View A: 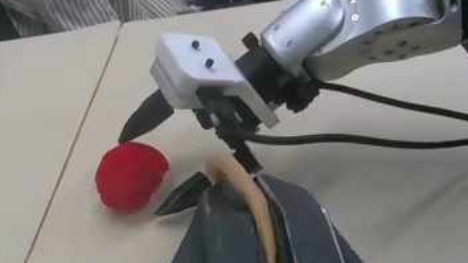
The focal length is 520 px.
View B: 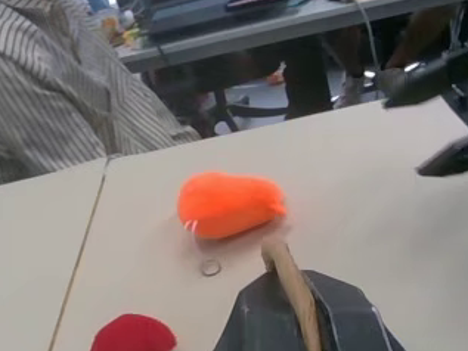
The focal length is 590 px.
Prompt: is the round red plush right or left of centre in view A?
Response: left

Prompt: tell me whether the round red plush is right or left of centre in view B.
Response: left

